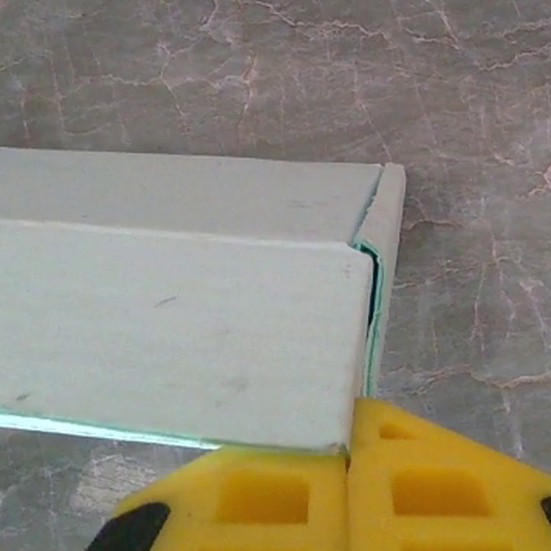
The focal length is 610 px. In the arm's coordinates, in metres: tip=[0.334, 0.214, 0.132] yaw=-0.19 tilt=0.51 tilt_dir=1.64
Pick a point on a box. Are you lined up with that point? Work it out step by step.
Box: at (123, 296)
Spot straight below the gripper: (397, 317)
Gap right in the picture: about -0.034 m
Gap up in the picture: about 0.020 m
Picture right, in the arm's axes = (cos(yaw), sin(yaw)) = (cos(-0.19), sin(-0.19)) = (0.982, -0.189)
Picture up, in the arm's axes = (-sin(yaw), cos(yaw)) = (0.189, 0.982)
Move = gap right * picture right + gap up * picture up = -0.034 * (0.982, -0.189) + 0.020 * (0.189, 0.982) = (-0.030, 0.026) m
Goal = tip + move = (0.334, 0.214) + (-0.030, 0.026) = (0.304, 0.240) m
Distance to move = sqrt((-0.030)^2 + 0.026^2) = 0.040 m
Lined up (within 0.02 m)? 0.040 >= 0.02, so no
